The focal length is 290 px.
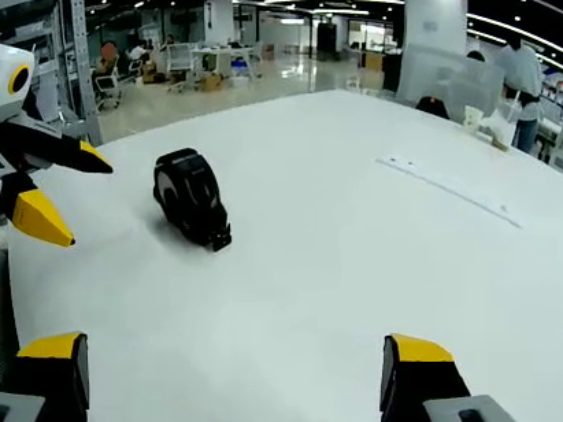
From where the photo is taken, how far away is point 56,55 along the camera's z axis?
922mm

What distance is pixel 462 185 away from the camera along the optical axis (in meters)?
0.459

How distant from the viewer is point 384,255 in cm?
30.0

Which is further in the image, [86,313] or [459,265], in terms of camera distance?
[459,265]

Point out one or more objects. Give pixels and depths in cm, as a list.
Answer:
- tape measure (189, 196): 27.1 cm

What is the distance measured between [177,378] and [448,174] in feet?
1.783

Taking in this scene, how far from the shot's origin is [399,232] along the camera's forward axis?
335mm

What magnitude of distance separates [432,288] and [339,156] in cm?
31.2

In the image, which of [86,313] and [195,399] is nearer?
[195,399]

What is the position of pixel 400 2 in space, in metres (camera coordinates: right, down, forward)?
(2.504, -3.932, 4.208)

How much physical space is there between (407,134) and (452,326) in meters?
0.565

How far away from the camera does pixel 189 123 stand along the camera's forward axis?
0.638 m

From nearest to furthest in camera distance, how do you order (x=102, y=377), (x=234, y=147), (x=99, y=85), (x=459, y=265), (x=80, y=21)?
(x=102, y=377) < (x=459, y=265) < (x=234, y=147) < (x=80, y=21) < (x=99, y=85)

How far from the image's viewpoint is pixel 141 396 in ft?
0.502

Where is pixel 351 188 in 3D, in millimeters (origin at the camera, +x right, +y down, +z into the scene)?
(103, -32, 418)

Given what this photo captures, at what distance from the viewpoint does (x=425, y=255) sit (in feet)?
0.991

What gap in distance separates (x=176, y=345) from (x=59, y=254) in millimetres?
186

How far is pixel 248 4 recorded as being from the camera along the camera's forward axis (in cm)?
466.8
